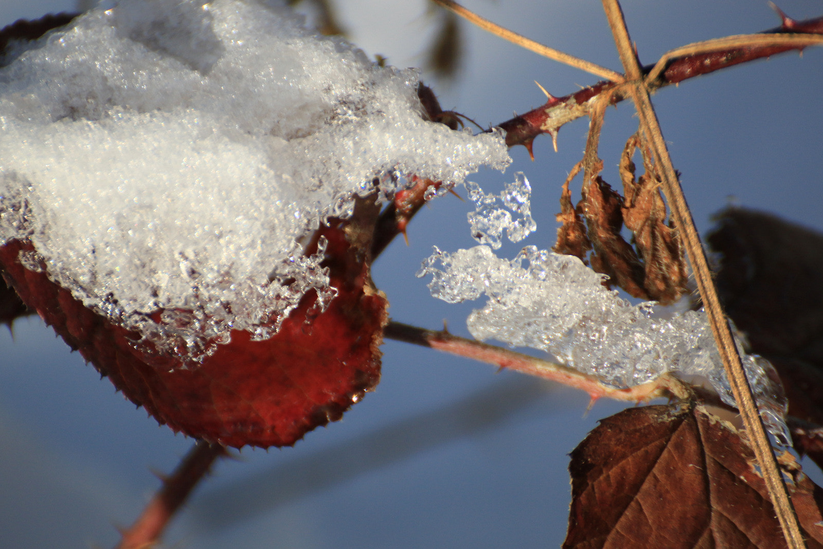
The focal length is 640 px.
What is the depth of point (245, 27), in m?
0.070
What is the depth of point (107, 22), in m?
0.069
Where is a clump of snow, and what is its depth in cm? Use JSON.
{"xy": [588, 320], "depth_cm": 7.3}
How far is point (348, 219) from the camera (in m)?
0.065
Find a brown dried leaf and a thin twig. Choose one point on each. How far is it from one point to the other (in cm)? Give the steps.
Brown dried leaf: at (652, 229), depth ~ 6.6 cm
Thin twig: at (536, 365), depth ~ 7.4 cm
Offset in the image plane ~ 1.9 cm
Depth offset = 7.4 - 6.6 = 0.8 cm
Straight-line distance = sqrt(offset in the image plane**2 + depth offset**2) = sqrt(1.9**2 + 0.8**2) = 2.1 cm
